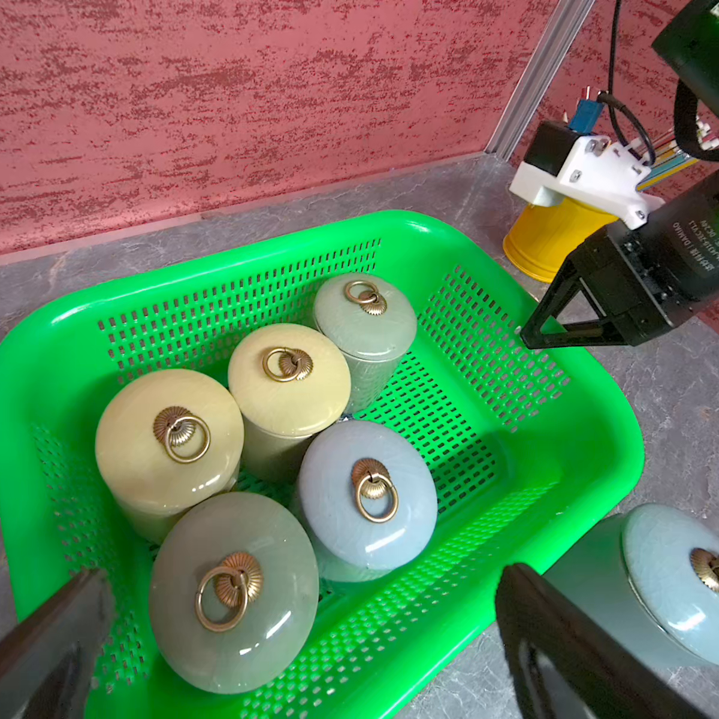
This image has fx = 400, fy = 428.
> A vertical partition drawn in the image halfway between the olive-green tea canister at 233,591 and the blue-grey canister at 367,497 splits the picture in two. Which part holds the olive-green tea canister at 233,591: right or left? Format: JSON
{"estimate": "left"}
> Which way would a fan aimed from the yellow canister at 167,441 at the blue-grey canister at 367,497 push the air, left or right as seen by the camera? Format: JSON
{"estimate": "right"}
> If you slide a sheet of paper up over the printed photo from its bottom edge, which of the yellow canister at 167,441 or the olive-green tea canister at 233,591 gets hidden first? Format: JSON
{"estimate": "the olive-green tea canister"}
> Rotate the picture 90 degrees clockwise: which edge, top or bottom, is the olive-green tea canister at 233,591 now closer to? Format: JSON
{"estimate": "top"}
